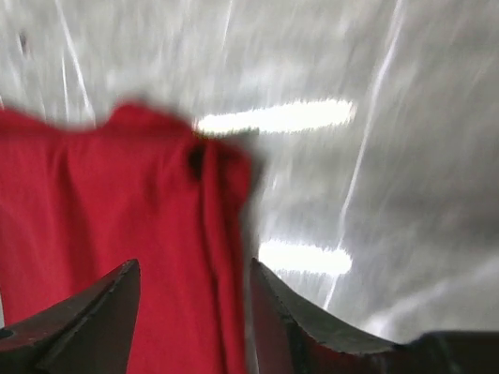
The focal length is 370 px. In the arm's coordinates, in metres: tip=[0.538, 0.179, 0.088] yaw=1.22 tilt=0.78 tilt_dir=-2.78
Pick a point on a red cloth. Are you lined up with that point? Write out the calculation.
Red cloth: pixel (79, 201)
Spot straight below the gripper: (264, 225)
Error right in the picture ≈ -0.123 m
Error up in the picture ≈ 0.002 m
Picture right, in the arm's axes = (cos(yaw), sin(yaw)) = (cos(1.22), sin(1.22)) = (0.344, 0.939)
Picture up, in the arm's axes = (-sin(yaw), cos(yaw)) = (-0.939, 0.344)
Move = error right * picture right + error up * picture up = -0.123 * (0.344, 0.939) + 0.002 * (-0.939, 0.344) = (-0.044, -0.115) m
Goal = tip + move = (0.538, 0.179) + (-0.044, -0.115) = (0.494, 0.064) m
Length of the move = sqrt((-0.044)^2 + (-0.115)^2) = 0.123 m
Lined up (within 0.02 m)? 0.123 >= 0.02, so no
